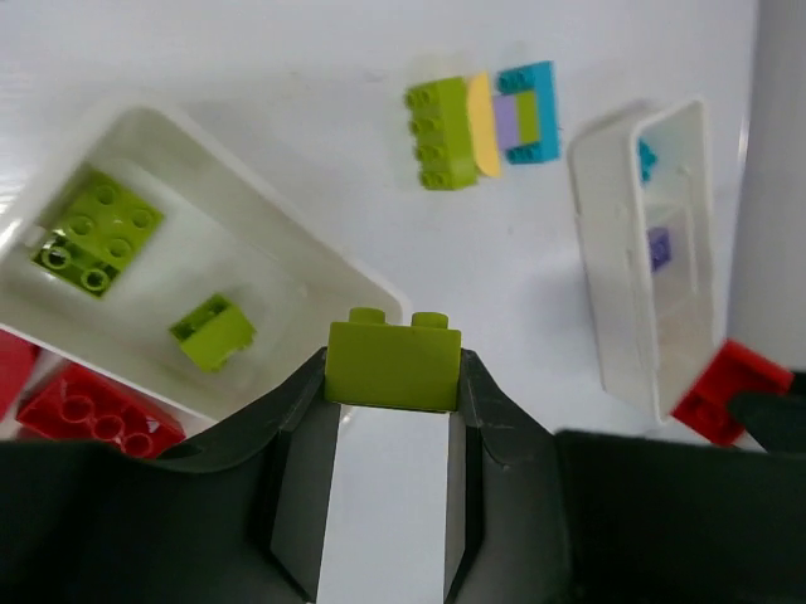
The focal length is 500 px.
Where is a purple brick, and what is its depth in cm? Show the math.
Location: (508, 132)
Endpoints: (503, 96), (509, 147)
Apparent size = √((509 − 503)² + (147 − 96)²) = 51 px
True size ≈ 3.1 cm
Distance = focal length × true size / apparent size = 500 × 3.1 / 51 = 30.4 cm
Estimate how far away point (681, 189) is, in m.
0.412
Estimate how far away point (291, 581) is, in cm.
9.5
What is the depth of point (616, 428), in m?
0.509
